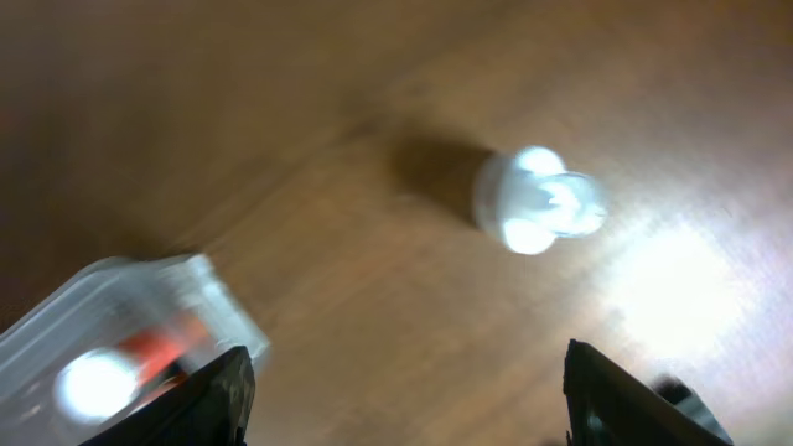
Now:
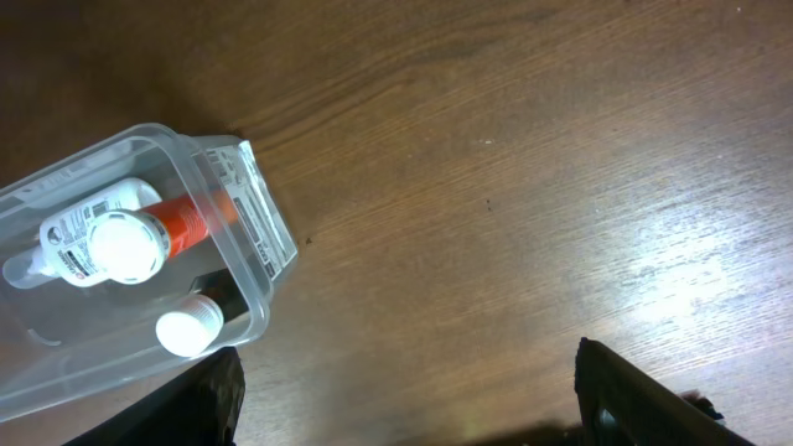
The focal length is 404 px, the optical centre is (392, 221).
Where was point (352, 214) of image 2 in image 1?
[306, 290]
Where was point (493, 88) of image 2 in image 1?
[396, 152]
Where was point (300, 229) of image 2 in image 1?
[262, 316]
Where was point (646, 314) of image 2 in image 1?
[593, 312]
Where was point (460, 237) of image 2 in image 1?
[406, 285]
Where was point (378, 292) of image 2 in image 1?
[348, 357]
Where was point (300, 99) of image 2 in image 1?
[237, 201]
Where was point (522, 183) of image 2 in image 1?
[445, 224]
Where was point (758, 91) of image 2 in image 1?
[607, 102]
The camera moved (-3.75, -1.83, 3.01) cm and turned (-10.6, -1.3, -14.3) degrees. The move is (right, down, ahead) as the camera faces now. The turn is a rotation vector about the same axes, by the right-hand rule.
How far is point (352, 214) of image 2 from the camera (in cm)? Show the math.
Match in image 1: (306, 290)
Lens distortion: small
Without the rotation = (306, 290) rotated by (10.6, 1.3, 14.3) degrees = (311, 193)
Shift in x = 311 - 352 = -41 px
Pixels from centre = 311 - 392 = -81 px
Depth = (focal length × move right - pixels from centre × move ahead) / shift = (404 × (-3.75) - (-81) × 3.01) / (-41) = (-1515 - (-243.81)) / (-41) = -1271.19 / (-41) = 31.0 cm
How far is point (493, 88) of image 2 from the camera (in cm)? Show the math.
Match in image 1: (396, 152)
Lens distortion: small
Without the rotation = (396, 152) rotated by (10.6, 1.3, 14.3) degrees = (433, 77)
Shift in x = 433 - 493 = -60 px
Pixels from centre = 433 - 392 = 41 px
Depth = (focal length × move right - pixels from centre × move ahead) / shift = (404 × (-3.75) - 41 × 3.01) / (-60) = (-1515 - 123.41) / (-60) = -1638.41 / (-60) = 27.3 cm
